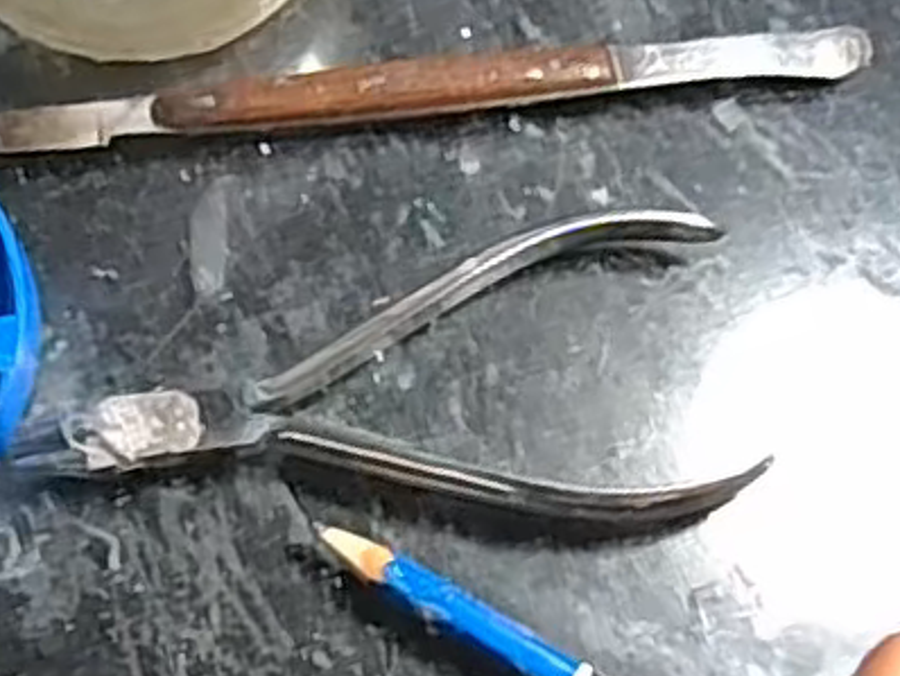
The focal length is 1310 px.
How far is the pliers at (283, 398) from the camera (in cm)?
22.7
